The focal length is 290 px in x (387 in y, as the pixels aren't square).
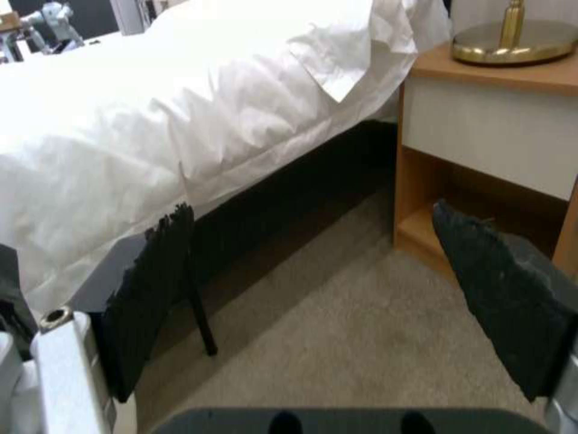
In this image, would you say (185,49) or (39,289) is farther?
(185,49)

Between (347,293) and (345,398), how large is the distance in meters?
0.25

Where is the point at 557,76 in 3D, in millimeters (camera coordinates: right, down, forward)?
(470, -182, 512)

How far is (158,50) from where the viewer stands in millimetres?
694

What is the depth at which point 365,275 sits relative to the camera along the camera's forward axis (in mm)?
902

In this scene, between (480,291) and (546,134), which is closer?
(480,291)

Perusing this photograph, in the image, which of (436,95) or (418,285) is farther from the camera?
(418,285)

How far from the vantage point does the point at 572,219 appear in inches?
21.99

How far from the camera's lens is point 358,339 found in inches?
29.70

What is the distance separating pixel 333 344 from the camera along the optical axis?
75.6cm

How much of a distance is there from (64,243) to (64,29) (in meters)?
4.74

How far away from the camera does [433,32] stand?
2.957 feet

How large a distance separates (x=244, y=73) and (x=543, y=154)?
57.8cm

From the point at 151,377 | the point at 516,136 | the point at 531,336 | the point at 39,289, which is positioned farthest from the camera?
the point at 151,377

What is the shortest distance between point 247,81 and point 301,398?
53.6 centimetres

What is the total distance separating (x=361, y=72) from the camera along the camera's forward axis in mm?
605

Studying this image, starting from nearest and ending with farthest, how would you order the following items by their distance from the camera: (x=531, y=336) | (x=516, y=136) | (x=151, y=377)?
(x=531, y=336) < (x=516, y=136) < (x=151, y=377)

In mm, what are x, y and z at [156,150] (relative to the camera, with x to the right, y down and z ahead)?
(-223, -81, 495)

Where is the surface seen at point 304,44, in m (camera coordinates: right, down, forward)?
(0.033, -0.266, 0.611)

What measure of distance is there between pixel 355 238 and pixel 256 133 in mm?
561

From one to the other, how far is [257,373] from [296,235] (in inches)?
17.12

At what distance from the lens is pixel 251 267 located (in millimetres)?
1010

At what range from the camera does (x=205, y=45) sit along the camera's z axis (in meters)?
0.64
